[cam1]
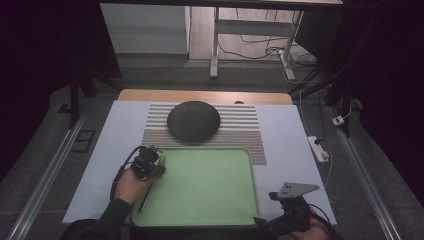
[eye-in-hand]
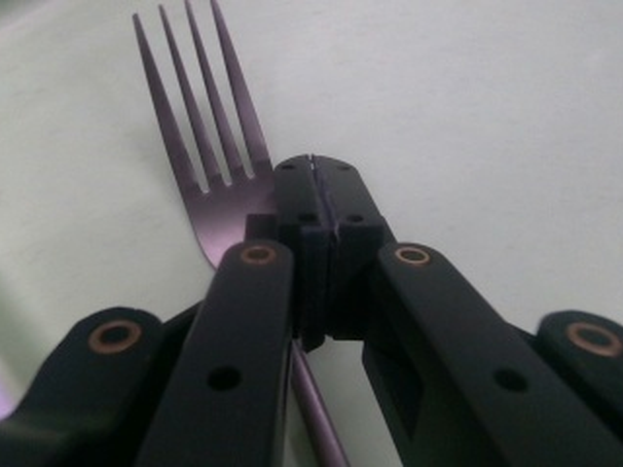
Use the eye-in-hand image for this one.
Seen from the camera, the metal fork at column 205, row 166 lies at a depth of 103 mm.
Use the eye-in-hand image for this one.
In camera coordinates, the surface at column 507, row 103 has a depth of 121 mm.
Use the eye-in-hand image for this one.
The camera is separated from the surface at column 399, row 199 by 112 mm.
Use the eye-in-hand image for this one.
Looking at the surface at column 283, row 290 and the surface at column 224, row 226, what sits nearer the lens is the surface at column 283, row 290.
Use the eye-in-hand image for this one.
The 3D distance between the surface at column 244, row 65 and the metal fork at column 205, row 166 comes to 28 mm.
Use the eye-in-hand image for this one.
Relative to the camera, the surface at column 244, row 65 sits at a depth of 107 mm.
